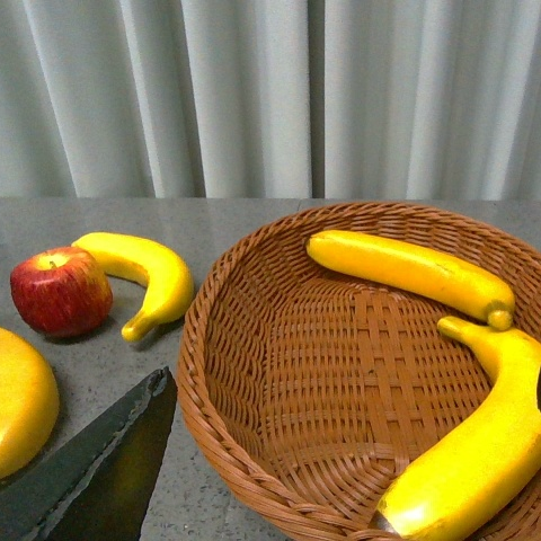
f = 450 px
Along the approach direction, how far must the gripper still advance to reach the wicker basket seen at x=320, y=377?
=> 16.1 cm in the pointing direction.
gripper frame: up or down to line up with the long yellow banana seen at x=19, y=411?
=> Move down.
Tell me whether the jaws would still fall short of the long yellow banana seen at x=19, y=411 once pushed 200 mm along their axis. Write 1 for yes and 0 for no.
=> 0
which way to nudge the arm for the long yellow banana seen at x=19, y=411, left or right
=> My answer: left.
